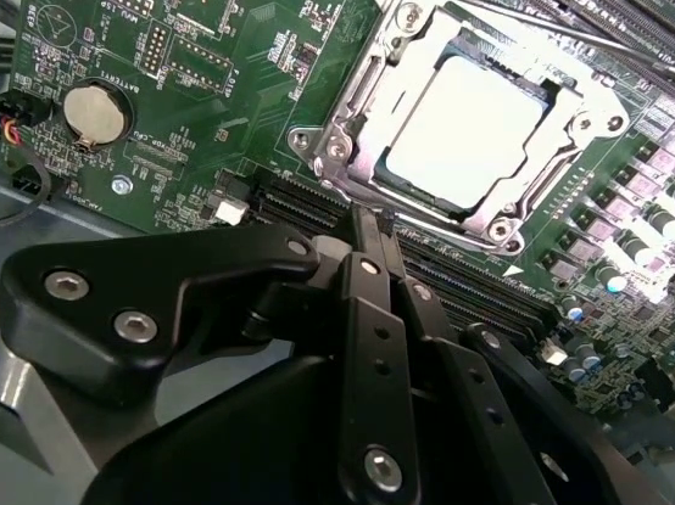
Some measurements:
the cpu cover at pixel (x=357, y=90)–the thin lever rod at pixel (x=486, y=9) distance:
4.5 cm
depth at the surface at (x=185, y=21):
15.1 cm
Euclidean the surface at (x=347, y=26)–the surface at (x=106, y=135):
8.9 cm
